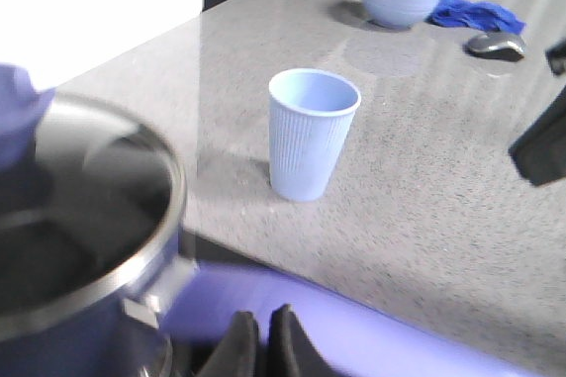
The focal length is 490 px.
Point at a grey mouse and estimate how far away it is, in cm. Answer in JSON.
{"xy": [494, 45], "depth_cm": 81.5}
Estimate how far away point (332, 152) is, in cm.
44.9
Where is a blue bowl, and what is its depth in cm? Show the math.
Pixel: (393, 9)
Endpoints: (366, 9), (433, 9)
Size in the image = 433 - 366 = 67 px
Real size ≈ 11.4 cm
Depth = focal length * real size / size in the image = 490 * 11.4 / 67 = 83.4 cm
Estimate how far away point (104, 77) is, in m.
0.61
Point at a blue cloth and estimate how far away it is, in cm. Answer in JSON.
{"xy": [454, 12], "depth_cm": 93.5}
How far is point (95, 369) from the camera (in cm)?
22.0
